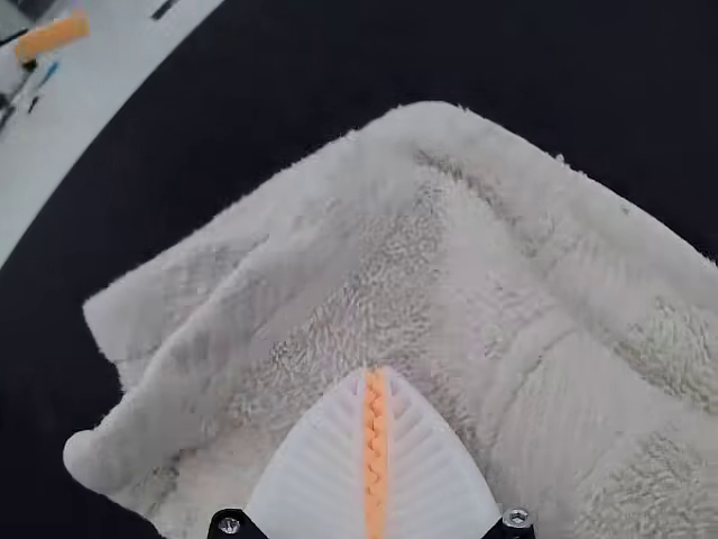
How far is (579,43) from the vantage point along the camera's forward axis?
7.22 inches

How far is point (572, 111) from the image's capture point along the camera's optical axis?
0.566ft

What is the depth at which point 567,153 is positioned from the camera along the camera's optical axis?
16.4cm

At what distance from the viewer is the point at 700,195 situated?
5.22 inches

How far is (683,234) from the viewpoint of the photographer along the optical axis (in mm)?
130

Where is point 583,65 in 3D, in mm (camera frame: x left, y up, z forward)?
(-70, 71, 178)

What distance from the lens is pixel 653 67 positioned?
161 mm

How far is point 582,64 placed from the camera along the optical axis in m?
0.178

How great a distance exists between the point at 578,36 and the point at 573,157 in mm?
57

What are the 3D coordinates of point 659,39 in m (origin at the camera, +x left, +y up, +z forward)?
(-0.095, 0.079, 0.164)

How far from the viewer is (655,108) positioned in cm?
15.5

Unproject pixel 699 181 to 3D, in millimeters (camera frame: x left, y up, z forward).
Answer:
(-86, 26, 136)

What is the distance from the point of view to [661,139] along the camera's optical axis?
5.86 inches
